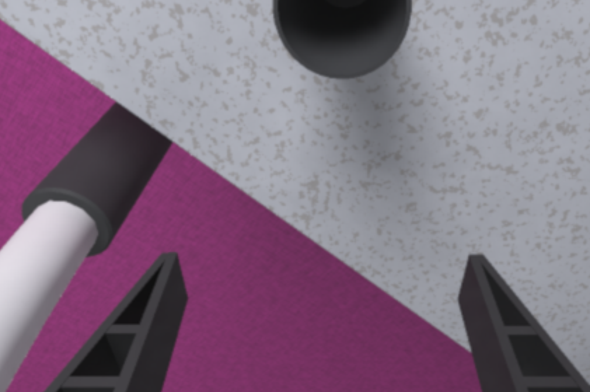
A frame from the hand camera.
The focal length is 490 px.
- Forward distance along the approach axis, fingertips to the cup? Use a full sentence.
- Measured along the approach axis, the fingertips are short of the cup by 11.6 inches.
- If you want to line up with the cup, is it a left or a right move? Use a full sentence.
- The side of the gripper that the cup is on is the right.
